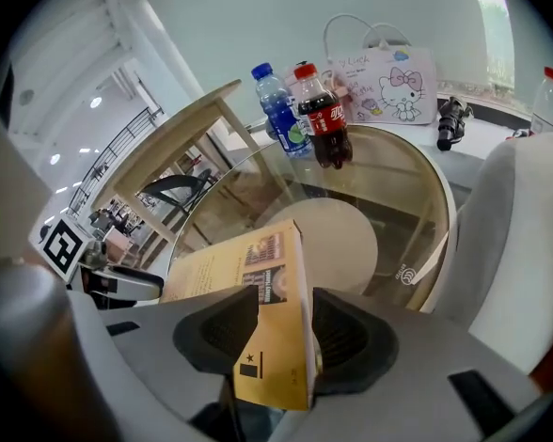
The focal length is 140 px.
> Estimate the camera's range to the spot at (x=308, y=148).
0.297 metres
> Could you estimate how far the spot at (x=316, y=146) is from the camera?
0.206 metres
> Need depth of the spot at (x=377, y=131) from the camera.
0.237 metres
> Length of the straight line joining the spot at (x=316, y=146) and the spot at (x=159, y=149)?
0.615 metres
> Of the spot at (x=173, y=213) and the spot at (x=398, y=131), which lies nearer to the camera?
the spot at (x=398, y=131)
> Farther one, the spot at (x=276, y=122) or the spot at (x=159, y=149)?
the spot at (x=159, y=149)
> Using depth, how far is the spot at (x=398, y=131) from the spot at (x=173, y=213)?
2.699 metres
